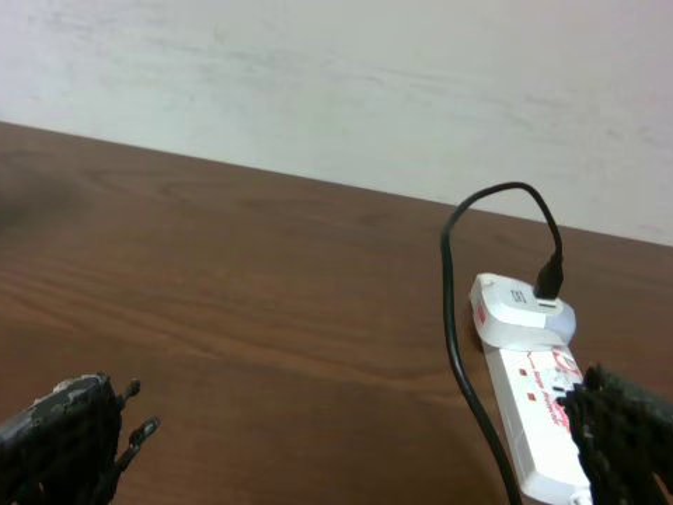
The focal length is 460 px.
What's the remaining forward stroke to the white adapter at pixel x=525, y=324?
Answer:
Something like 21.9 centimeters.
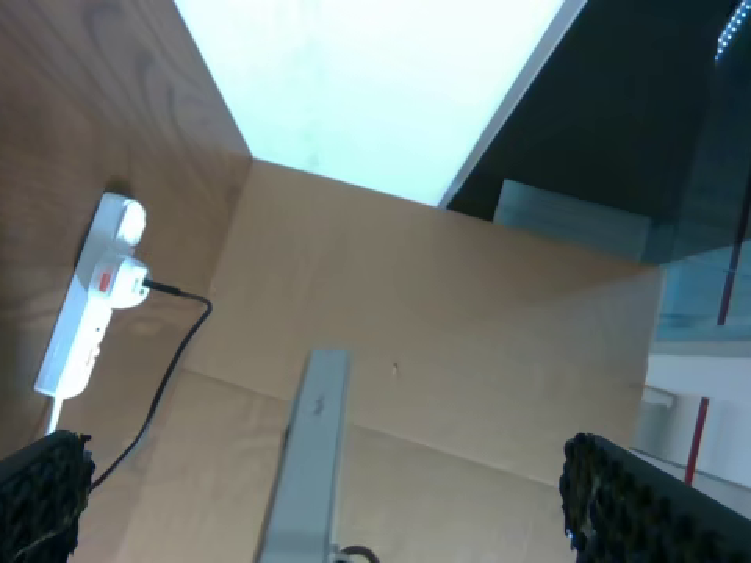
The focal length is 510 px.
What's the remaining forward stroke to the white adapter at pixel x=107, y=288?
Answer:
Something like 35.5 centimeters.
